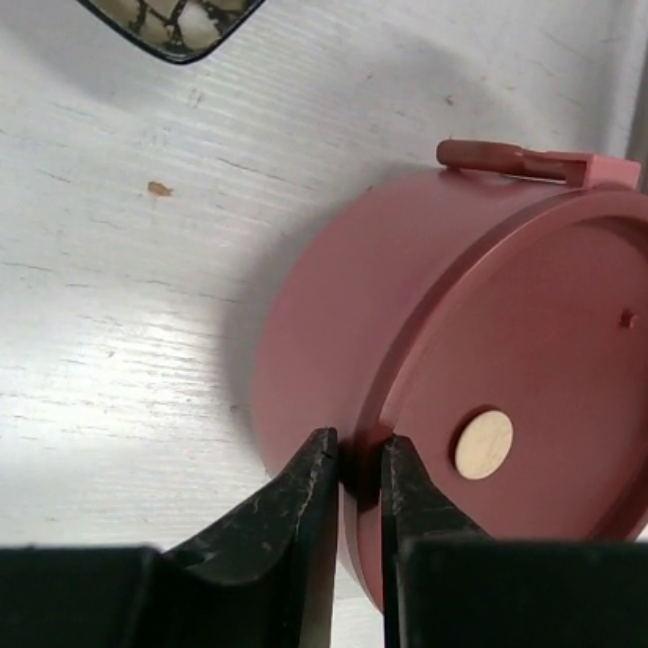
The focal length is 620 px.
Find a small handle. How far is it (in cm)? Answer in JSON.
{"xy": [581, 168], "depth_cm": 15.8}
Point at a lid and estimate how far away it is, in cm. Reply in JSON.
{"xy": [532, 402], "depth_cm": 18.2}
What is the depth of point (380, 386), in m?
0.138
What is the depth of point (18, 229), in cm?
17.4
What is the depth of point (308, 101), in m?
0.198
